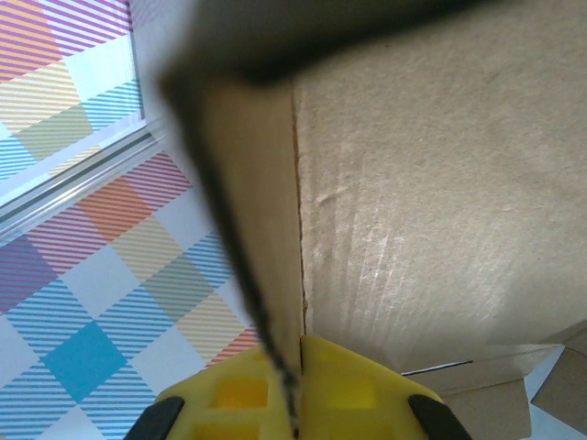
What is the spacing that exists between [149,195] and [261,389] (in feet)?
2.04

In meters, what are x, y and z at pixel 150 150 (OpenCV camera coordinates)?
(-0.249, -0.127, 0.647)

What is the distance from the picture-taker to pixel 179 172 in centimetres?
66.2

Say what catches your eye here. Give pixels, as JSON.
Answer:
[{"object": "paper box", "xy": [413, 183]}]

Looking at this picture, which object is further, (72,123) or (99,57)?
(72,123)

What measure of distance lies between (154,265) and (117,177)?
6.60 inches

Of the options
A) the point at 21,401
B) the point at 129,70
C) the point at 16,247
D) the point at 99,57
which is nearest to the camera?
the point at 99,57

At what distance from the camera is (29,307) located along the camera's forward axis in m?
0.55

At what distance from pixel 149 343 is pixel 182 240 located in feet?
0.58

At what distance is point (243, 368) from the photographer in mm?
74

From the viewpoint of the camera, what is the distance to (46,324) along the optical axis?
547 mm

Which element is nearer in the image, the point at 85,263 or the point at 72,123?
the point at 72,123

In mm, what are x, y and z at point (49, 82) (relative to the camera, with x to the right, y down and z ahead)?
(-264, -154, 394)

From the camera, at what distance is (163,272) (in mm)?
616

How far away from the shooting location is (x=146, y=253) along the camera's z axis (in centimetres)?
61.4

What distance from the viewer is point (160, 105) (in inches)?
18.88

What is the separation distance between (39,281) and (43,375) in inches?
5.48

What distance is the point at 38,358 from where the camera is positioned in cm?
53.4
